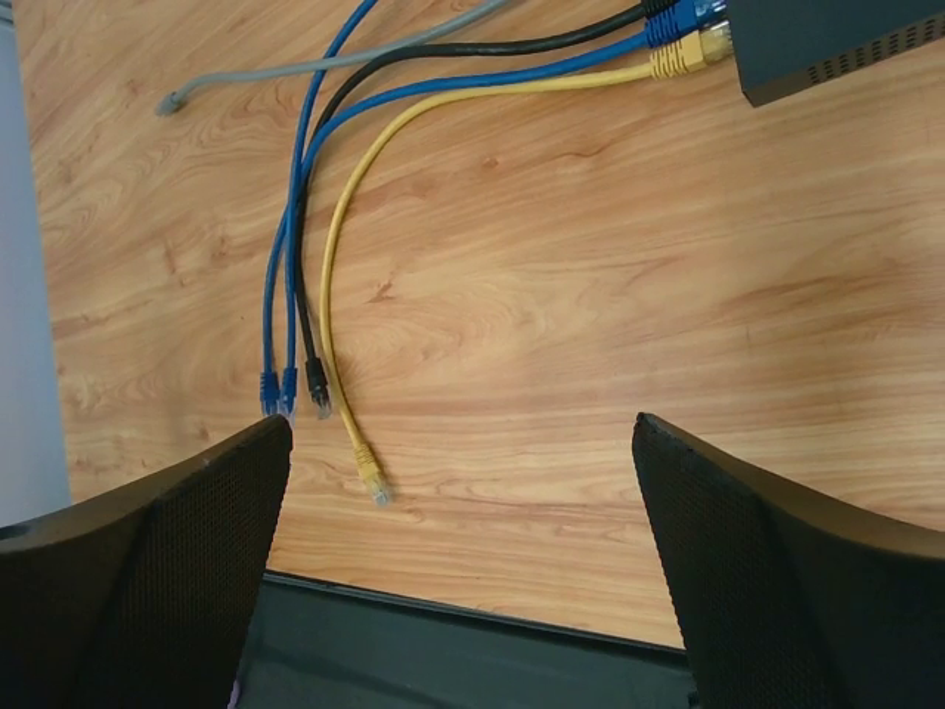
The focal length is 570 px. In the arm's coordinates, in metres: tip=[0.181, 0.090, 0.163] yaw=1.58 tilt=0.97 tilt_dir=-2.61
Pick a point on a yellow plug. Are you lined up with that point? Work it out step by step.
Yellow plug: at (703, 48)
Going straight down, the gripper lands at: (655, 376)
Gap right in the image ≈ 0.024 m
Gap up in the image ≈ 0.140 m
Image right, in the arm's axes = (cos(yaw), sin(yaw)) = (cos(1.58), sin(1.58)) = (-0.009, 1.000)
Image up, in the arm's axes = (-sin(yaw), cos(yaw)) = (-1.000, -0.009)
Move = gap right * image right + gap up * image up = 0.024 * (-0.009, 1.000) + 0.140 * (-1.000, -0.009) = (-0.140, 0.023) m
New position = tip + move = (0.181, 0.090) + (-0.140, 0.023) = (0.041, 0.113) m
Length of the move = sqrt((-0.140)^2 + 0.023^2) = 0.142 m
Lined up (within 0.02 m)? 0.142 >= 0.02, so no
